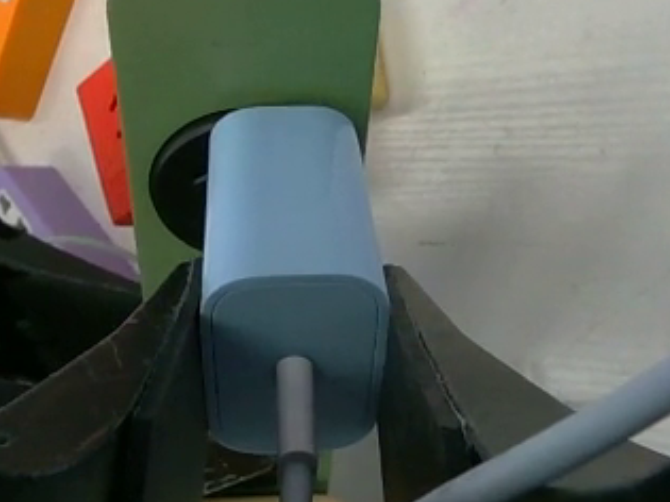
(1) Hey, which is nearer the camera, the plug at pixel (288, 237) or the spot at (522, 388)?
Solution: spot at (522, 388)
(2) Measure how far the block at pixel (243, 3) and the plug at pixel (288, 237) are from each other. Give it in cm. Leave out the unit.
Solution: 4.0
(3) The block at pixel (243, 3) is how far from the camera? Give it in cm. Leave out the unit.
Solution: 13.3
